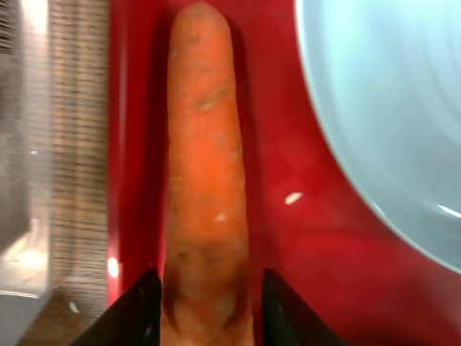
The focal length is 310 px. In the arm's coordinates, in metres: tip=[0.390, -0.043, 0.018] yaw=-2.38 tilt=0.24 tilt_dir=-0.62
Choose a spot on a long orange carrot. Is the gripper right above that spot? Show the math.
Long orange carrot: pixel (206, 301)
Spot straight below the gripper: (210, 284)
Error right in the image ~ -0.001 m
Error up in the image ~ 0.006 m (as if seen from straight overhead; perspective puts the point's pixel below the landing spot)
Image right, in the arm's axes = (cos(yaw), sin(yaw)) = (cos(-2.38), sin(-2.38)) = (-0.724, -0.690)
Image up, in the arm's axes = (-sin(yaw), cos(yaw)) = (0.690, -0.724)
Move = error right * image right + error up * image up = -0.001 * (-0.724, -0.690) + 0.006 * (0.690, -0.724) = (0.005, -0.004) m
Goal = tip + move = (0.390, -0.043) + (0.005, -0.004) = (0.395, -0.047) m
Distance to move = sqrt(0.005**2 + (-0.004)**2) = 0.006 m
Lined up (within 0.02 m)? 0.006 < 0.02, so yes
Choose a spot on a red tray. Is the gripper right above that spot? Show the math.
Red tray: pixel (391, 301)
Spot straight below the gripper: (210, 284)
Error right in the image ~ 0.070 m
Error up in the image ~ -0.021 m
Image right, in the arm's axes = (cos(yaw), sin(yaw)) = (cos(-2.38), sin(-2.38)) = (-0.724, -0.690)
Image up, in the arm's axes = (-sin(yaw), cos(yaw)) = (0.690, -0.724)
Move = error right * image right + error up * image up = 0.070 * (-0.724, -0.690) + (-0.021) * (0.690, -0.724) = (-0.065, -0.033) m
Goal = tip + move = (0.390, -0.043) + (-0.065, -0.033) = (0.325, -0.076) m
Distance to move = sqrt((-0.065)**2 + (-0.033)**2) = 0.073 m
Lined up (within 0.02 m)? 0.073 >= 0.02, so no
